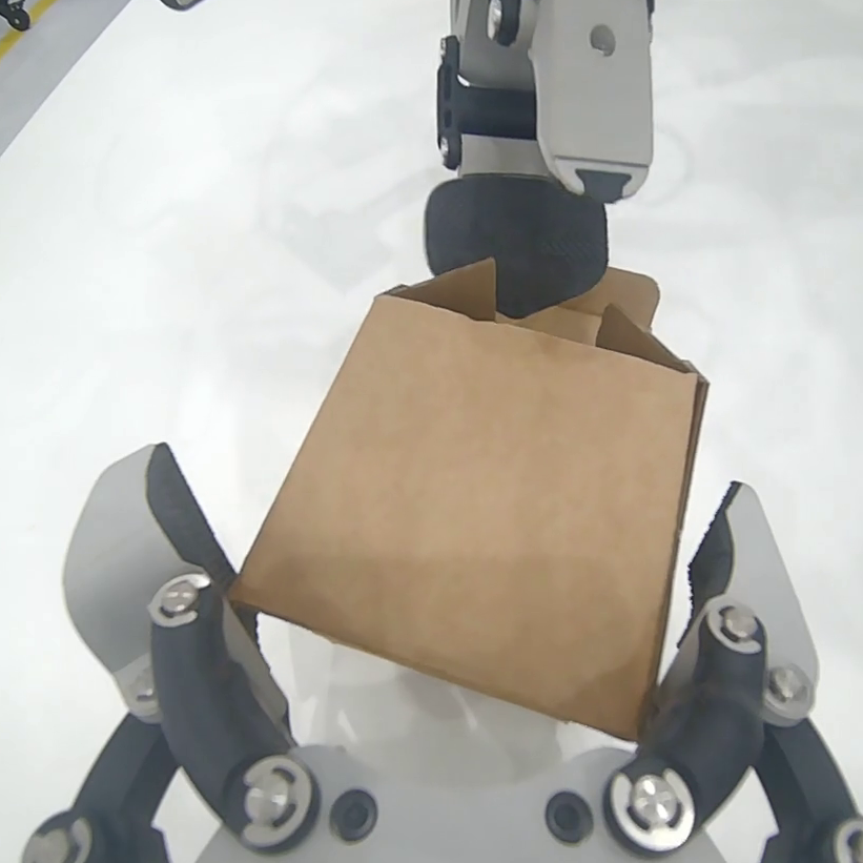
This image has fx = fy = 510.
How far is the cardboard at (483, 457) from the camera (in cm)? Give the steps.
Real size ≈ 8.0 cm
Opposite edges: (323, 402), (679, 524)
Apparent size = sqrt((679 - 323)^2 + (524 - 402)^2) = 376 px
Distance from the camera = focal length * real size / apparent size = 510 * 8.0 / 376 = 10.9 cm
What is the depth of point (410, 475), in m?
0.105
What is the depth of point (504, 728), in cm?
15.7
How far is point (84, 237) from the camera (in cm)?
25.0
